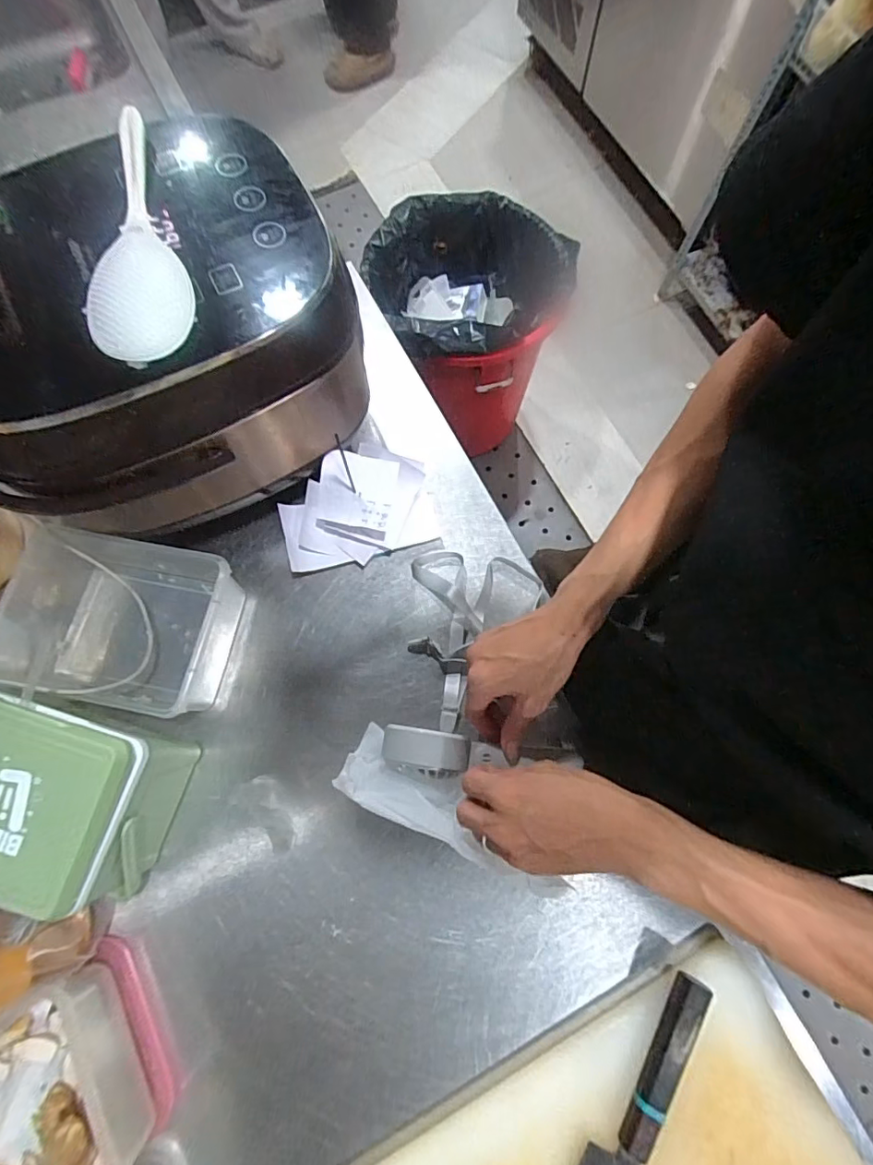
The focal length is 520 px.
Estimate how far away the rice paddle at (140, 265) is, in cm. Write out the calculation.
Edges: (142, 118), (99, 351)
Physical size ≈ 17.8 cm
Apparent size = √((142 - 99)² + (351 - 118)²) = 237 px
Distance = focal length · physical size / apparent size = 520 · 17.8 / 237 = 39.1 cm
